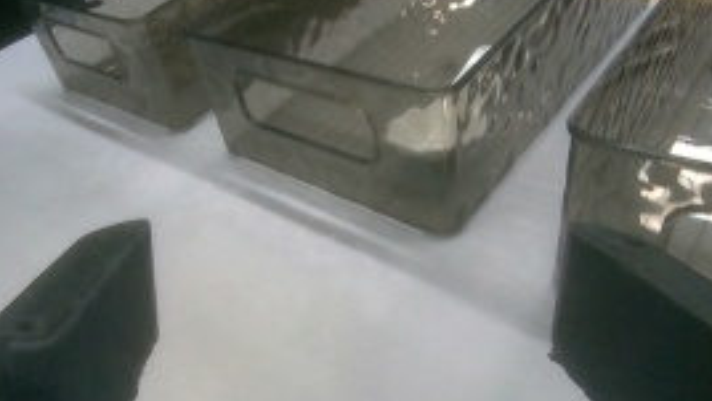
Can you tell me whether the spot at (684, 296) or the spot at (245, 274) is closer to the camera? Answer in a sentence.
Pretty sure it's the spot at (684, 296).
Estimate how far from the lens the spot at (660, 123) is. [cm] Answer in a sentence.
The spot at (660, 123) sits about 30.1 centimetres away.
In this picture, how far from the camera is the spot at (75, 389) (cm)? Tell me briefly.
6.3 centimetres or so.
Say how much deeper the spot at (519, 280) sits than the spot at (697, 349). [cm] Tell me briefly.
About 16.9 centimetres.
Estimate the camera's range to the spot at (429, 242). [cm] Tell me briefly.
26.2 centimetres, roughly.
How far from the spot at (75, 389) is the spot at (519, 280) (cm)? Tell me briefly.
Approximately 20.3 centimetres.
